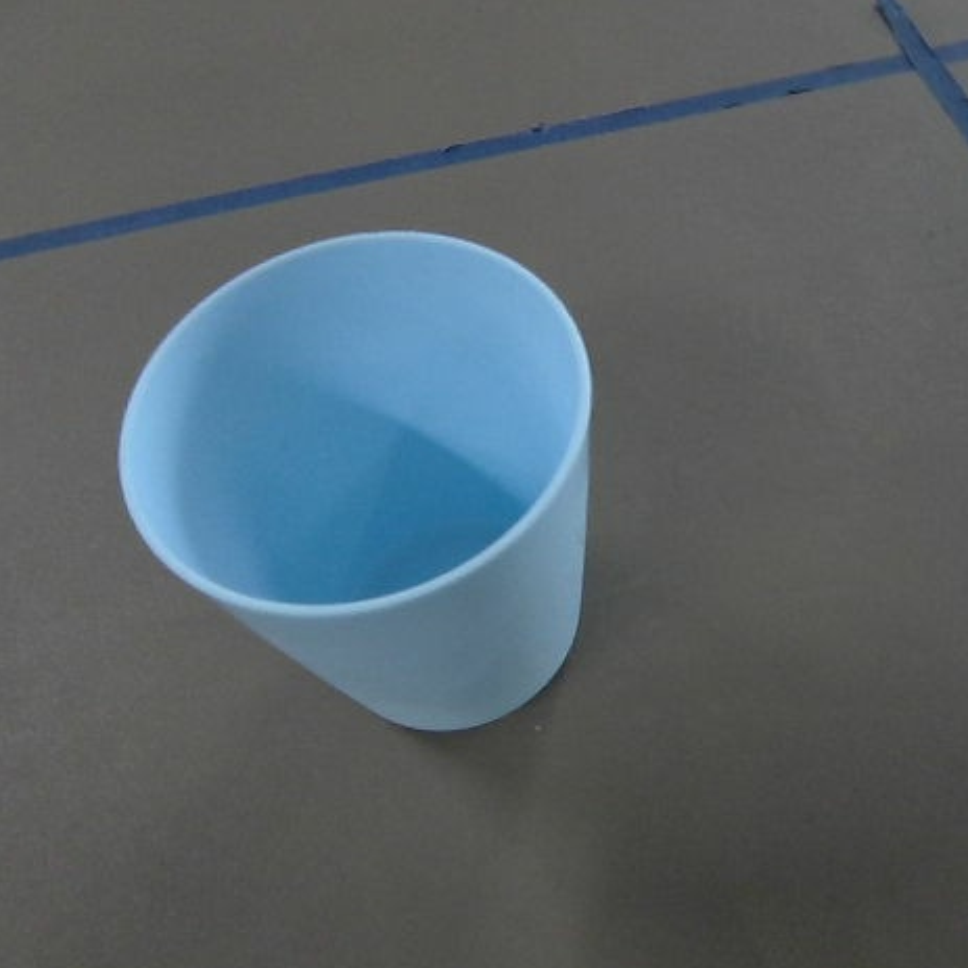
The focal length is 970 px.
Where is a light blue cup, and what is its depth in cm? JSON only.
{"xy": [352, 461], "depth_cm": 20.5}
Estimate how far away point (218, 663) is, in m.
0.226
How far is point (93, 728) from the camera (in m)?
0.219
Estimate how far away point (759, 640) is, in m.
0.219
